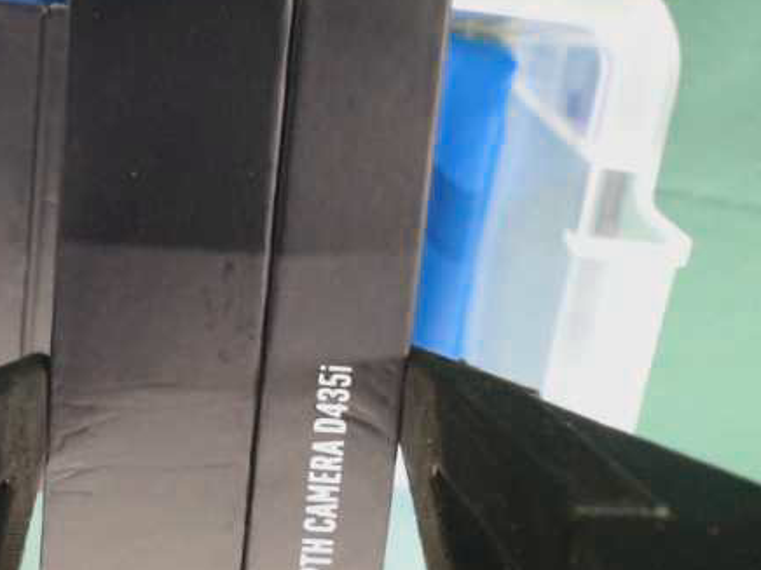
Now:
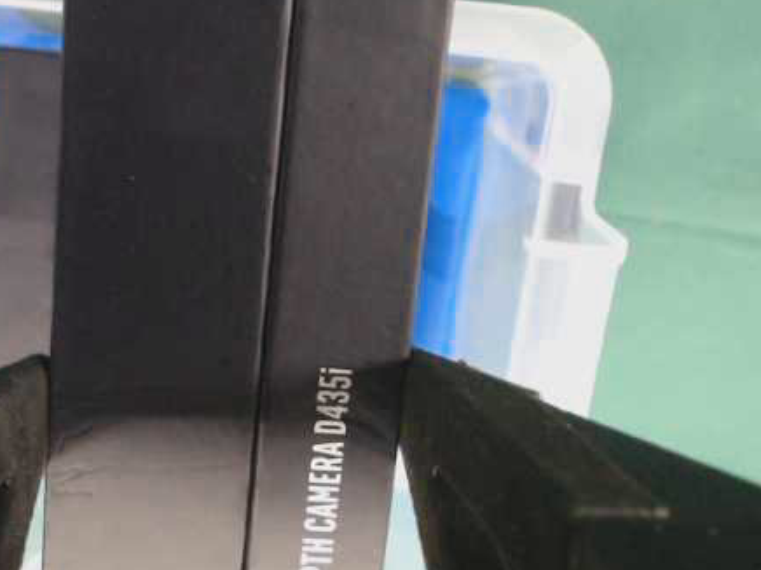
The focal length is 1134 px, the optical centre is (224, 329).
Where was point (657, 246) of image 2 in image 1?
[694, 225]
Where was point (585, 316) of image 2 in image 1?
[636, 324]
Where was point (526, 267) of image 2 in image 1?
[567, 267]
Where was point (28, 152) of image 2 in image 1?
out of view
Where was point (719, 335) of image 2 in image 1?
[760, 324]
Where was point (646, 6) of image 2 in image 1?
out of view
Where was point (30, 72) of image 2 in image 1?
out of view
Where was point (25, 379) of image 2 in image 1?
on the gripper
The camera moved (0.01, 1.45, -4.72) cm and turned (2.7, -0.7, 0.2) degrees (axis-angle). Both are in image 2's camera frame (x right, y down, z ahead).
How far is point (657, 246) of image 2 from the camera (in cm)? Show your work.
Same point in image 1: (694, 225)
Lens distortion: small
Without the rotation = (694, 225) rotated by (-2.7, 0.7, -0.2) degrees = (708, 277)
Disparity in x = 708 − 657 = 51 px
Pixels from centre = 708 − 224 = 484 px
Depth = (focal length × move right − pixels from centre × move ahead) ÷ disparity = (1134 × 0.01 − 484 × (-4.72)) ÷ 51 = (11.34 − (-2284.48)) ÷ 51 = 2295.82 ÷ 51 = 45.0 cm
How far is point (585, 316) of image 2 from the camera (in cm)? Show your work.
Same point in image 1: (636, 324)
Lens distortion: small
Without the rotation = (636, 324) rotated by (-2.7, 0.7, -0.2) degrees = (652, 376)
Disparity in x = 652 − 585 = 67 px
Pixels from centre = 652 − 224 = 428 px
Depth = (focal length × move right − pixels from centre × move ahead) ÷ disparity = (1134 × 0.01 − 428 × (-4.72)) ÷ 67 = (11.34 − (-2020.16)) ÷ 67 = 2031.5 ÷ 67 = 30.3 cm
